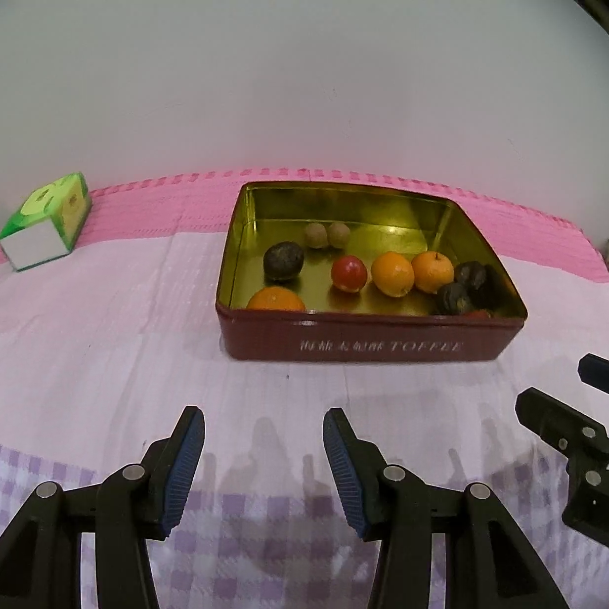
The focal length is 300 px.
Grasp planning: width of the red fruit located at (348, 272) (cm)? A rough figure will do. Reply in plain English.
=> Measured across, the red fruit located at (348, 272) comes to 3cm.
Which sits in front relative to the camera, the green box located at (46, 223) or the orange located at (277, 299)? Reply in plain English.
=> Out of the green box located at (46, 223) and the orange located at (277, 299), closest to the camera is the orange.
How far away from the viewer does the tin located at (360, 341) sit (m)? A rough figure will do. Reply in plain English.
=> Relative to the camera, the tin located at (360, 341) sits at a depth of 0.19m.
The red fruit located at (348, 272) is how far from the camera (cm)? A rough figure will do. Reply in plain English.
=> Along the camera's viewing axis, the red fruit located at (348, 272) is 23cm out.
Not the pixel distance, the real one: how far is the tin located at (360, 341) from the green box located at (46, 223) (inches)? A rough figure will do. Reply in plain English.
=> Measured in 3D, the distance from the tin located at (360, 341) to the green box located at (46, 223) is 14in.
